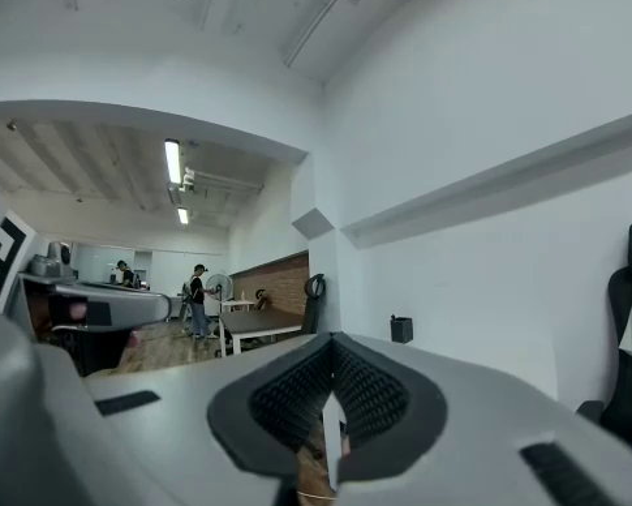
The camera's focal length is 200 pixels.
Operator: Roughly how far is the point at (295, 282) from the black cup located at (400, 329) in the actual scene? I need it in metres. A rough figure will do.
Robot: 1.6 m.
